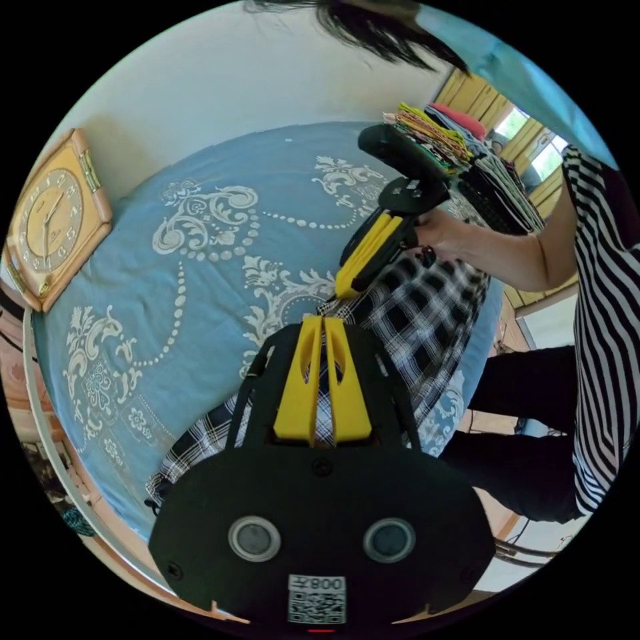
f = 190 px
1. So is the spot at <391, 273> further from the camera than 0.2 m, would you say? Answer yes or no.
Yes.
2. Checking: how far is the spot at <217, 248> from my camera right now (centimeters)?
It's roughly 26.0 cm from the lens.
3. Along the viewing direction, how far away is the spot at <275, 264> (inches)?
I'd say 10.7 in.
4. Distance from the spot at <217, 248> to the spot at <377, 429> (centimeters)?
I'd say 31.9 cm.
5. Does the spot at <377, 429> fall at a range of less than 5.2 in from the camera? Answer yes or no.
Yes.
